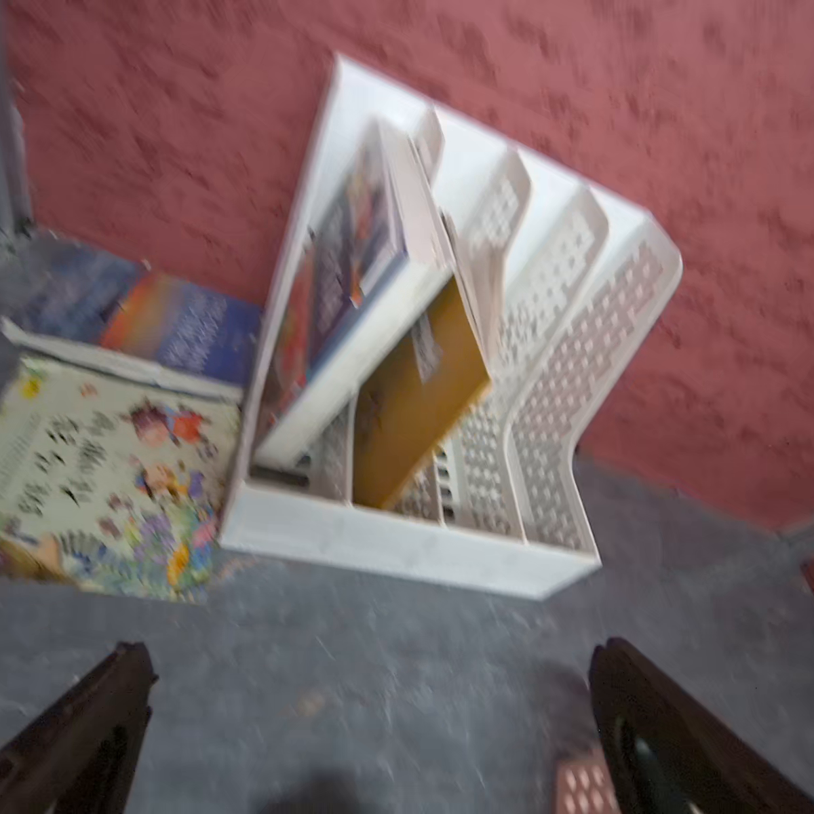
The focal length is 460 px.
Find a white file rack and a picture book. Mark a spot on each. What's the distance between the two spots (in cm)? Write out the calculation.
White file rack: pixel (496, 462), depth ~ 48.0 cm
Picture book: pixel (89, 484), depth ~ 36.1 cm
Difference in the image plane ~ 35.5 cm
Depth difference = 48.0 - 36.1 = 11.9 cm
Straight-line distance = sqrt(difference in the image plane**2 + depth difference**2) = sqrt(35.5**2 + 11.9**2) = 37.4 cm
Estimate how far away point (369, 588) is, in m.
0.404
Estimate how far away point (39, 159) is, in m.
0.480
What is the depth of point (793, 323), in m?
0.505
